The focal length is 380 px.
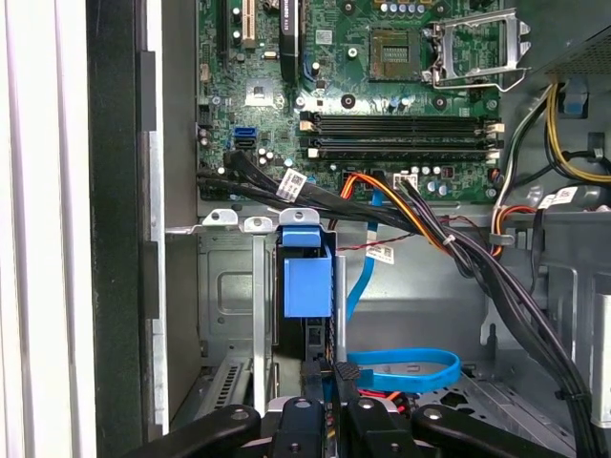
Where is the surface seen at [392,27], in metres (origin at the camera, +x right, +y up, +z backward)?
(0.072, 0.169, -0.305)

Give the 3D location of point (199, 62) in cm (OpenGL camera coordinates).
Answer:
(-8.4, 13.7, -30.0)

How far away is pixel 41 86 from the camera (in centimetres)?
31.6

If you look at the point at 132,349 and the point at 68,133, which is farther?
the point at 68,133

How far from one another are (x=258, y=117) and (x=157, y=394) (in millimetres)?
219

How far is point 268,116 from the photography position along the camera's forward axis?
0.303m

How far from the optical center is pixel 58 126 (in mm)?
317

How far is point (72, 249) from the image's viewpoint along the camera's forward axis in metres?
0.321

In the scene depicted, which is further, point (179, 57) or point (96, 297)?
point (179, 57)

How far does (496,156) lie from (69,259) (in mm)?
363

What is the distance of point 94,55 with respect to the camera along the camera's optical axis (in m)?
0.144

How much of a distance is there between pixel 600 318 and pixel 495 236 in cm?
12.8

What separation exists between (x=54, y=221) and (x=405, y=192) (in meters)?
0.290

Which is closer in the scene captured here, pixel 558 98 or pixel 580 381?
pixel 580 381

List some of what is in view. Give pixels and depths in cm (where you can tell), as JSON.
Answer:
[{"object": "board", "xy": [382, 86], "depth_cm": 30.6}, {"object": "cables", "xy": [430, 224]}]

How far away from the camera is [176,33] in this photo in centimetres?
24.4

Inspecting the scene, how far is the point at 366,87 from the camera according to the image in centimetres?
30.6

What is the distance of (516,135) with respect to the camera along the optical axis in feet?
1.003
